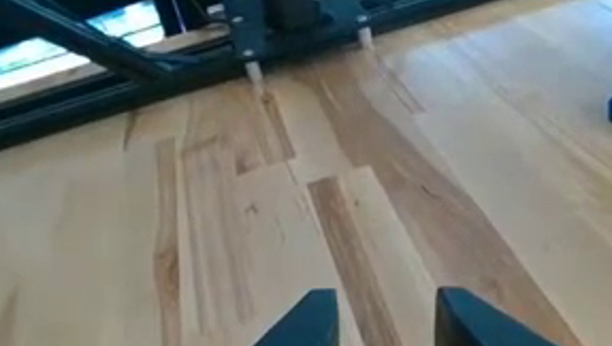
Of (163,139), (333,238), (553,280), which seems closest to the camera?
(553,280)

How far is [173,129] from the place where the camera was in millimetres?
588

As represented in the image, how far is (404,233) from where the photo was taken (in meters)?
0.386

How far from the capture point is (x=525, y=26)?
59.2 centimetres

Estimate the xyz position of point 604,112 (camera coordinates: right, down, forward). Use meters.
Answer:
(0.194, -0.039, 0.442)

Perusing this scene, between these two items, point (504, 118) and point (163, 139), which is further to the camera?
point (163, 139)

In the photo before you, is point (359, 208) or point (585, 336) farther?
point (359, 208)

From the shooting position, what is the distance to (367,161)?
0.464 metres

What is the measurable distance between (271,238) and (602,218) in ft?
0.610

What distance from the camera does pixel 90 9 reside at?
0.927 metres

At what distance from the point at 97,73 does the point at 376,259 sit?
437 millimetres

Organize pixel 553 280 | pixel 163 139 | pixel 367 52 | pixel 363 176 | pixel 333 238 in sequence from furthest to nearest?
pixel 367 52 > pixel 163 139 > pixel 363 176 > pixel 333 238 > pixel 553 280

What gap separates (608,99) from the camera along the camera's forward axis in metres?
0.426

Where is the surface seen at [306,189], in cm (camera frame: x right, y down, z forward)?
(0.1, 1.1, 45.4)

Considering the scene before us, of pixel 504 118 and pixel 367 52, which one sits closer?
pixel 504 118

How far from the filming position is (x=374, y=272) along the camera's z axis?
0.364 m

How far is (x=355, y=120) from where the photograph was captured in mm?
521

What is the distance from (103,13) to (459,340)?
3.042 ft

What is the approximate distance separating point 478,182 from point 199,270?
0.568 feet

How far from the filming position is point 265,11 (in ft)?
2.142

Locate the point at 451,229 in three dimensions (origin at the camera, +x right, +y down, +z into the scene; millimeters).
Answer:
(80, 31, 378)

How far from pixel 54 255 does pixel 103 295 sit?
75 millimetres

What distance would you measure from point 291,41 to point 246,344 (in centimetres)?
36.0
